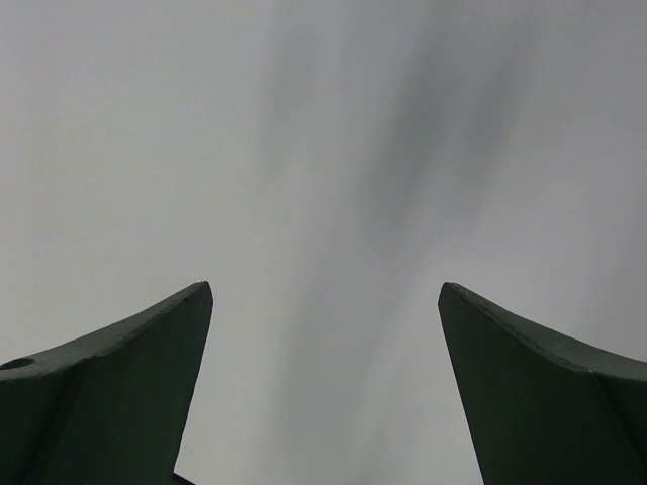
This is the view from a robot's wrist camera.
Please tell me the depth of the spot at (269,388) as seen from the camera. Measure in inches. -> Its depth is about 13.7 inches.
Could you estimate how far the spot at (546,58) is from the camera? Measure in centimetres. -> Around 22.7 centimetres.
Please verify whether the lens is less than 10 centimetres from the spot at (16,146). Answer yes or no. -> No
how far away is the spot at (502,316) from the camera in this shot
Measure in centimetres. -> Depth: 10.5 centimetres.
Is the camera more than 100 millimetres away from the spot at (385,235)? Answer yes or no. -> Yes
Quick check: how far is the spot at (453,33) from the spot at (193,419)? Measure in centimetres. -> Straight line: 39.7 centimetres.
